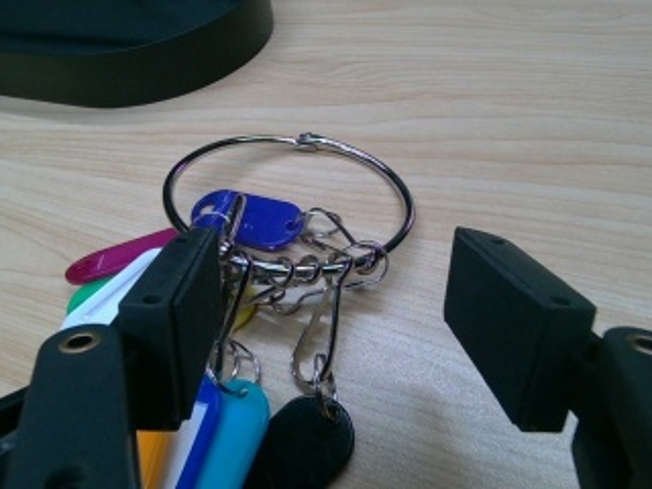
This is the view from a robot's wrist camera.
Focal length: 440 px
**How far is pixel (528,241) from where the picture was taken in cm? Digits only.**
15.3

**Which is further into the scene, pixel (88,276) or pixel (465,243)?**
pixel (88,276)

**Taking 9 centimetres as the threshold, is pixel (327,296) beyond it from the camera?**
yes

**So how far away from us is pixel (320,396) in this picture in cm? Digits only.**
11.2

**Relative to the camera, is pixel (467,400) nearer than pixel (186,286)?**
no

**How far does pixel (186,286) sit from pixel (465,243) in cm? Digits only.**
5.7

